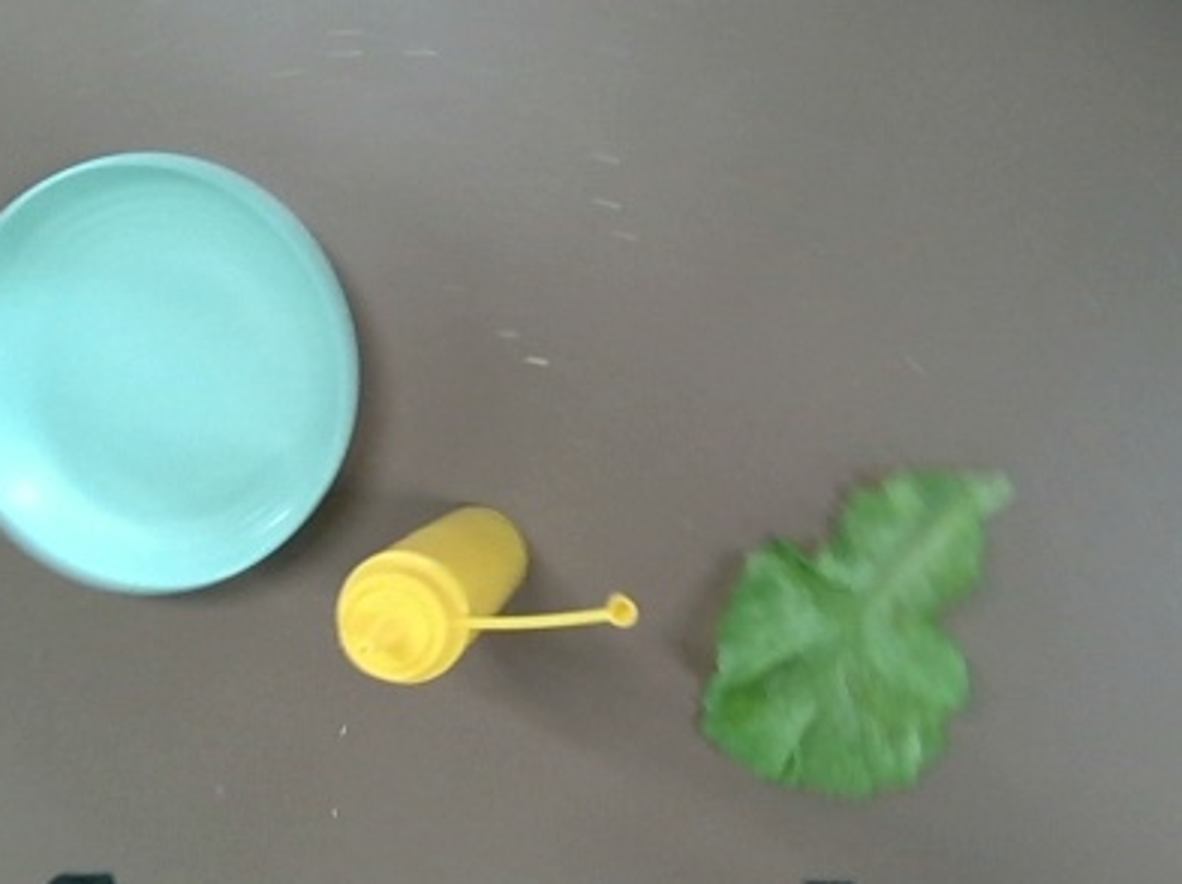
Operator: To get the lettuce more centred, should the arm rotate the camera a bit left?
Robot: no
Operator: Mirror this picture across its horizontal midline: is the lettuce now right or left of centre?
Robot: right
